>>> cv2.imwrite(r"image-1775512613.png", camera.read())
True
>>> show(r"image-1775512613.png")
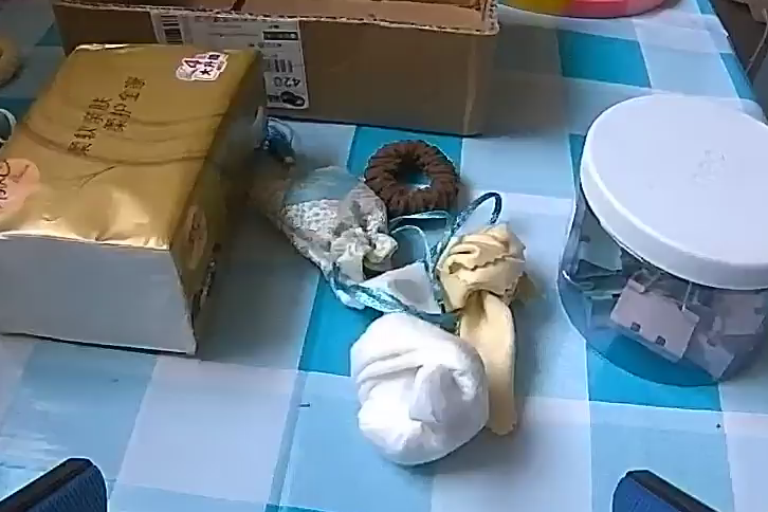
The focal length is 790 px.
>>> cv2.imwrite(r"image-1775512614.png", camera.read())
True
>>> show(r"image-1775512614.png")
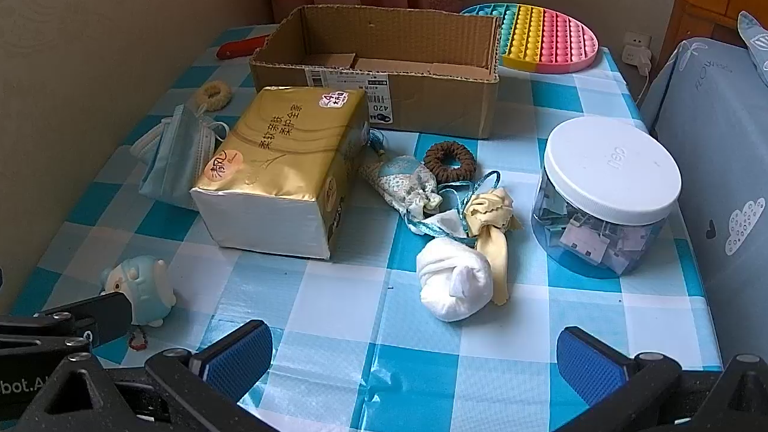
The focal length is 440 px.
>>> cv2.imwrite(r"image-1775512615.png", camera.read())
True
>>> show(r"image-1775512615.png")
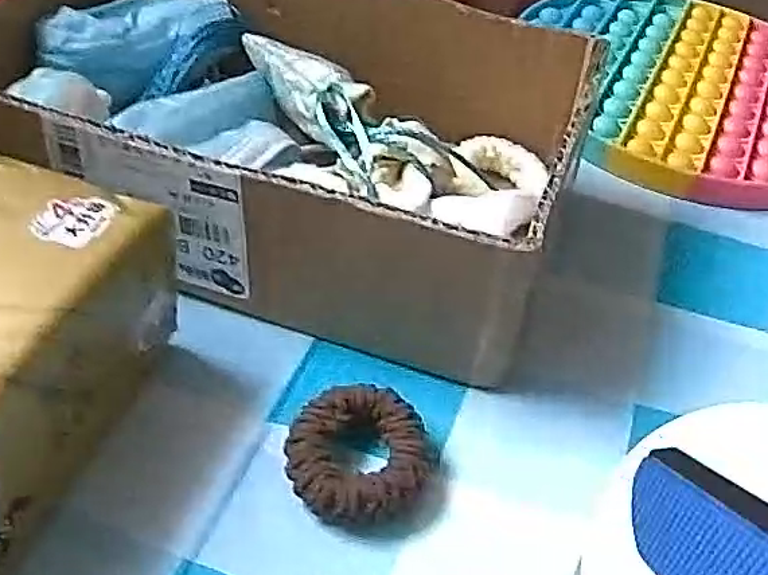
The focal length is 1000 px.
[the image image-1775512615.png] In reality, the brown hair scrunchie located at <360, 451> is 5 cm wide.
